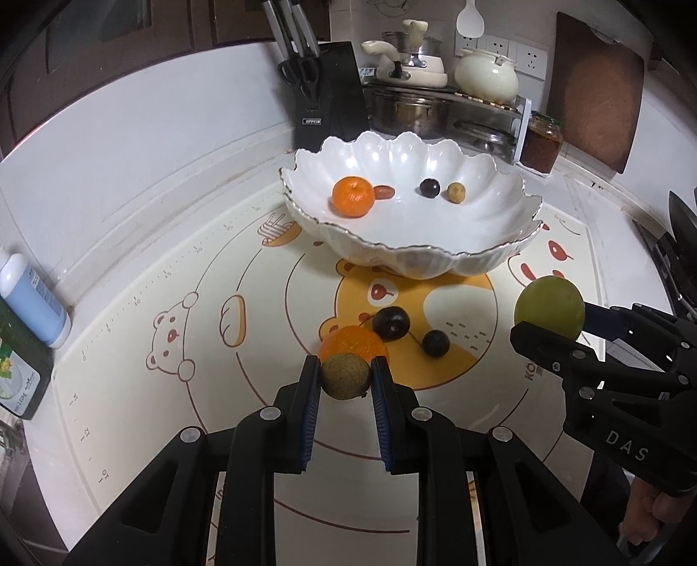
I need the actual distance from the small brown fruit at x=346, y=375 to the mat at x=130, y=340, not the on-screen one. Report lengths in m. A rough figure will do. Format: JSON
Answer: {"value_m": 0.24}
From this vantage point, how far off is the mat at x=130, y=340, in m? A rough figure will do. Format: JSON
Answer: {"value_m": 0.20}
What's the camera depth reading for the point at x=505, y=223, in m? A rough figure will do. Format: JSON
Answer: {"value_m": 0.26}
Where along the depth axis is the small brown fruit at x=346, y=375, counting from the camera, in m? A rough figure will do. Format: JSON
Answer: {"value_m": 0.11}
How much distance separates the camera from the point at x=335, y=379, in m? A rough figure will do. Format: JSON
Answer: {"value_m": 0.11}
